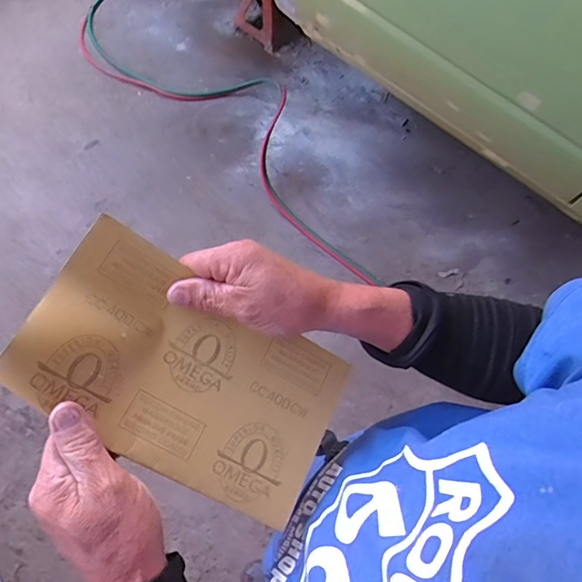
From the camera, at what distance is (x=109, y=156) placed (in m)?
1.78

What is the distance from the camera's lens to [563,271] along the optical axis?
164.8 centimetres

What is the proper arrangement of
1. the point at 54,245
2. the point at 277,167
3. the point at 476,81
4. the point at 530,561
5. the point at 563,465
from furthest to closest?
the point at 277,167 → the point at 54,245 → the point at 476,81 → the point at 563,465 → the point at 530,561

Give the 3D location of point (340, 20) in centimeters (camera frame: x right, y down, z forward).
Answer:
(13.3, -72.5, 126.0)

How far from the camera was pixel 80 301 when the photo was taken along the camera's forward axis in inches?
12.37

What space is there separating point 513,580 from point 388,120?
75.83 inches

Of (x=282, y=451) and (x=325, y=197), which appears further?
(x=325, y=197)

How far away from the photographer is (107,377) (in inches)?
12.37

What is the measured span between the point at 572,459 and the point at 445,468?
0.07 m

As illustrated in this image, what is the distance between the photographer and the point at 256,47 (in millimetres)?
2083

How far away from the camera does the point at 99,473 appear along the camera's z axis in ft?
0.91

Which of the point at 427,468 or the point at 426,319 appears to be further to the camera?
the point at 426,319

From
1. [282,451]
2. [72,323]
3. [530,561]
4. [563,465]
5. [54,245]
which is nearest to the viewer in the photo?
[530,561]

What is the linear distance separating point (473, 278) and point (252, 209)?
32.62 inches

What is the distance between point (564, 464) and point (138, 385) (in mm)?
259

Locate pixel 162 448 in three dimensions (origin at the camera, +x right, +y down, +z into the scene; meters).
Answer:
(-0.090, 0.111, 0.323)

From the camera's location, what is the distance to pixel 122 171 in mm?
1740

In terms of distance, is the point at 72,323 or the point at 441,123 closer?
the point at 72,323

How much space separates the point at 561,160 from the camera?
1152 mm

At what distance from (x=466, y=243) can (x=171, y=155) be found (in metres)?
1.16

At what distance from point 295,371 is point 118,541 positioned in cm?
17.0

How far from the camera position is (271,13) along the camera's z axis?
6.632 ft

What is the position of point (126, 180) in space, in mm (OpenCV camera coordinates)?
(-611, -408, 1721)
